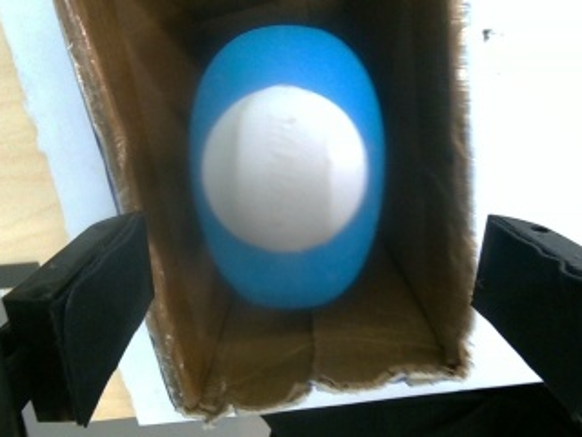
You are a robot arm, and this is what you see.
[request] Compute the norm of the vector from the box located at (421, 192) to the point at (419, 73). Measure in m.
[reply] 0.037 m
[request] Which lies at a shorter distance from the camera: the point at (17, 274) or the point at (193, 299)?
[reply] the point at (193, 299)
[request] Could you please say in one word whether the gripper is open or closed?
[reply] Open
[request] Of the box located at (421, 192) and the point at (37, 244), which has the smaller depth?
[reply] the box located at (421, 192)
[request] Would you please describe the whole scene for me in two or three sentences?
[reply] A blue object with a white part on top sits inside an open brown cardboard box with rough, torn edges. The box rests on a white surface, with some light wood visible to the left. Black gripper fingers can be seen at the left and right edges of the view.
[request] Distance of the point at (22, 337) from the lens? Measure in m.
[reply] 0.062 m
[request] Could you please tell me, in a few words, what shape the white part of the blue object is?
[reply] Round, roughly circular
